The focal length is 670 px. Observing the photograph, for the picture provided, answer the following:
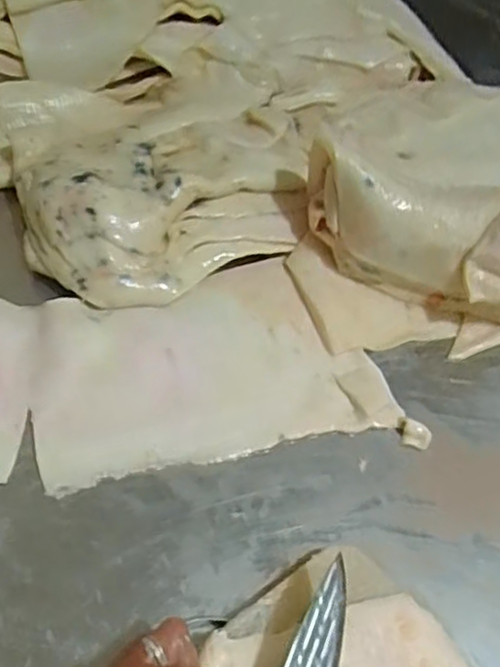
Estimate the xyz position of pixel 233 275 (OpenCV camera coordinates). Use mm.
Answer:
(-16, -50, 590)

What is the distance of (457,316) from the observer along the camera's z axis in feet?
1.934

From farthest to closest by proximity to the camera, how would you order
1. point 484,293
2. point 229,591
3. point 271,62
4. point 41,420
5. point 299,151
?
1. point 271,62
2. point 299,151
3. point 484,293
4. point 41,420
5. point 229,591

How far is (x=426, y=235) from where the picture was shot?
1.780 ft

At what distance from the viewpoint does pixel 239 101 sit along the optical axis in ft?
2.321

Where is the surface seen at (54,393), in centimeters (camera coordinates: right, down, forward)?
(-14.8, 4.5, 49.6)

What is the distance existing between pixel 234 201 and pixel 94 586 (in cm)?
33.9

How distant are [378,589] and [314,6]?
0.571m

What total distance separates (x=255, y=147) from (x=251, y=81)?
125 mm

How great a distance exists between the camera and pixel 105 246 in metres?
0.542

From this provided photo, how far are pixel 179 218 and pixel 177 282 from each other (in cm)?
5.8

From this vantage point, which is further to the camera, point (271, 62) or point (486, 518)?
point (271, 62)

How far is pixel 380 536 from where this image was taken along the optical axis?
0.474m

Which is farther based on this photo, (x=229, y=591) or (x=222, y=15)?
(x=222, y=15)

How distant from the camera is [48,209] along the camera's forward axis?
54.1cm

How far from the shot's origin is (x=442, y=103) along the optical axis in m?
0.727

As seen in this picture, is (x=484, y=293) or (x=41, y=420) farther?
(x=484, y=293)

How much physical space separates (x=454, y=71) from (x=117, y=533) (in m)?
0.603

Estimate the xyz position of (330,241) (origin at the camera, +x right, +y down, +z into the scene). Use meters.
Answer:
(0.066, -0.076, 0.581)

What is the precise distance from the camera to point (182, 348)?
541 millimetres

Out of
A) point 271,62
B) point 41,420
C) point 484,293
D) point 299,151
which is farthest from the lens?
point 271,62

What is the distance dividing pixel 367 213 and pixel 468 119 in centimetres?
23.2

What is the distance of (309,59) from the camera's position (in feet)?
2.348
